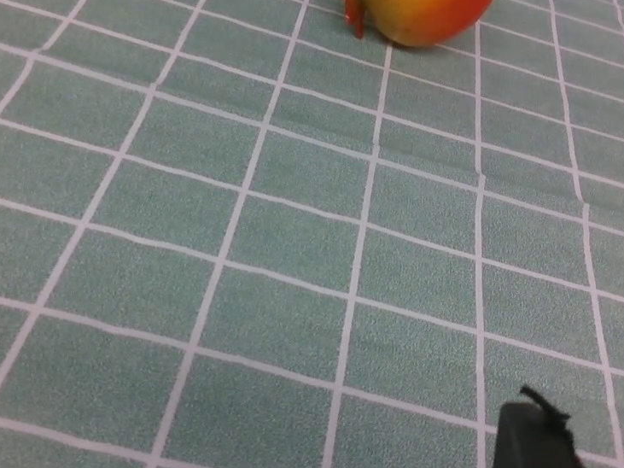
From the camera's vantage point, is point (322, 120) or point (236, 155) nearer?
point (236, 155)

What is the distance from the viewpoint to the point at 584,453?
0.807ft

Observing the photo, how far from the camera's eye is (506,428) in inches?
4.24

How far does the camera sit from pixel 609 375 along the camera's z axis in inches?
10.74

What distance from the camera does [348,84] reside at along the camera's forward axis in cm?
36.1

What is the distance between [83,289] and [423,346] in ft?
0.37

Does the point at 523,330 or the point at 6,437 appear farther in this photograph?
the point at 523,330

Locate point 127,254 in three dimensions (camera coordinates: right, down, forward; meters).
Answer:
(-0.061, 0.007, 0.253)

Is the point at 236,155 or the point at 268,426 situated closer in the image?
the point at 268,426

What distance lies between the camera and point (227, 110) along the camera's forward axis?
0.32 metres

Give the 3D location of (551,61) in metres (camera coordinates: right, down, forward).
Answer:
(0.131, -0.095, 0.428)

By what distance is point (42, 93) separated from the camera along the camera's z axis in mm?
298

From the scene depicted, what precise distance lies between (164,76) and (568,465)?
269 millimetres

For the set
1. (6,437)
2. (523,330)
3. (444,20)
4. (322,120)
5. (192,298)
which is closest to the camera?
(6,437)

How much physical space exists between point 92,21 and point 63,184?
0.10 meters

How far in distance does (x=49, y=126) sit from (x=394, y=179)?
135 mm

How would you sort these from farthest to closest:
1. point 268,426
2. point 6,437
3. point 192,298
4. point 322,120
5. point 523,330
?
1. point 322,120
2. point 523,330
3. point 192,298
4. point 268,426
5. point 6,437

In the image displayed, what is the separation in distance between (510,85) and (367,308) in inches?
7.39

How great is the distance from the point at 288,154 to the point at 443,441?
133 millimetres

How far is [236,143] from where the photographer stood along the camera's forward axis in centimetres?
30.9

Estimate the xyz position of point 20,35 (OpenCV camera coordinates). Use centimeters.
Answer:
(-11.9, -8.1, 32.0)

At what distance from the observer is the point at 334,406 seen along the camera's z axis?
233mm

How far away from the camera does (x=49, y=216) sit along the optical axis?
256mm
